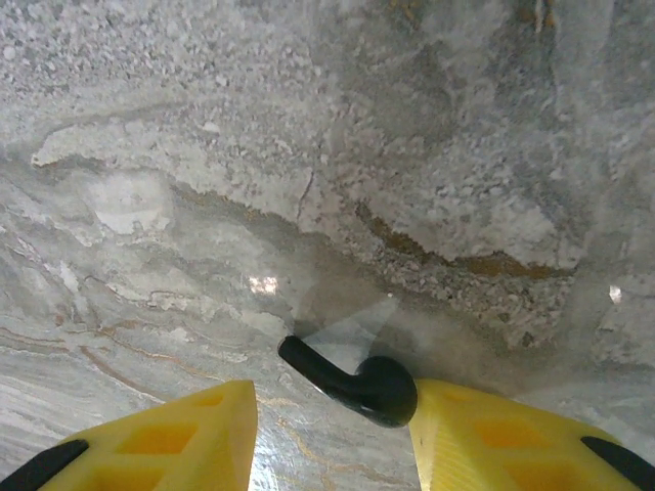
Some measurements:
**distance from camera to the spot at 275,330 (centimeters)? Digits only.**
9.7

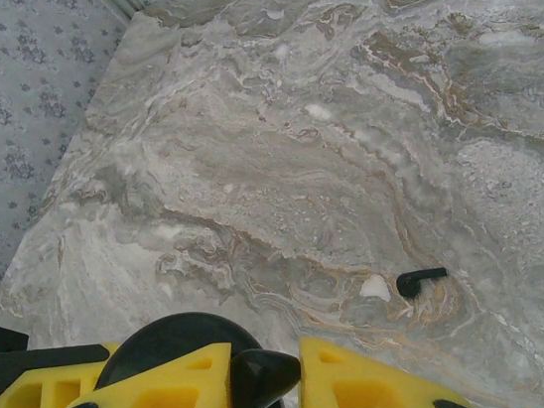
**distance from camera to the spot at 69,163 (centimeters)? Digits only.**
58.1

